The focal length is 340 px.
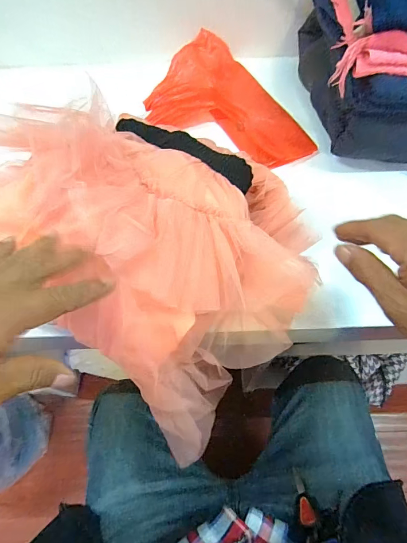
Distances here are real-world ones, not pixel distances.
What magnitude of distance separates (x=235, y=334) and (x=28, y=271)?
0.725 ft

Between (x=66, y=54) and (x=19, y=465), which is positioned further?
(x=19, y=465)

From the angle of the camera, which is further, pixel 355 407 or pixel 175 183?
pixel 355 407

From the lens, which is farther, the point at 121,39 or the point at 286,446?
the point at 121,39

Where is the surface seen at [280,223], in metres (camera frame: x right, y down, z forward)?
(0.092, -0.057, 0.407)

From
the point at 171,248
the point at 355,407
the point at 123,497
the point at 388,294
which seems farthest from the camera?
the point at 355,407

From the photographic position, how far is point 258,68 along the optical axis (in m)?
0.598

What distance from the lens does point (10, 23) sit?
581 millimetres

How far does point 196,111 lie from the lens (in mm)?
514

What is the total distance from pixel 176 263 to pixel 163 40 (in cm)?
54.3

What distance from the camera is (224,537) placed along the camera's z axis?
0.380 meters

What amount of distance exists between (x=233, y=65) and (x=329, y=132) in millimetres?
202

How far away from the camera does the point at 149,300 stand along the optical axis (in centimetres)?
30.7

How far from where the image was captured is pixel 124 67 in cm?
67.9

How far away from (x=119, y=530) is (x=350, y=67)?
2.167 feet

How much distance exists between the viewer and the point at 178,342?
32.1 cm

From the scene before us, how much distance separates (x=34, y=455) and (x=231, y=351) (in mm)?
868

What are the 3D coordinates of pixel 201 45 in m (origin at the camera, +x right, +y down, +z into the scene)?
(-0.003, -0.345, 0.520)

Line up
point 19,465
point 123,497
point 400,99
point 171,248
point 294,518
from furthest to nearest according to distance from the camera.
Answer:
point 19,465, point 123,497, point 294,518, point 400,99, point 171,248

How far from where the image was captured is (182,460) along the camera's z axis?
34.1 centimetres

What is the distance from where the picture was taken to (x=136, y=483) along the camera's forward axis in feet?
1.688

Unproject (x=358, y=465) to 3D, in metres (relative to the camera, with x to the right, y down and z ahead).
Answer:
(0.224, 0.280, 0.490)

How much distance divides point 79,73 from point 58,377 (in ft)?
2.080
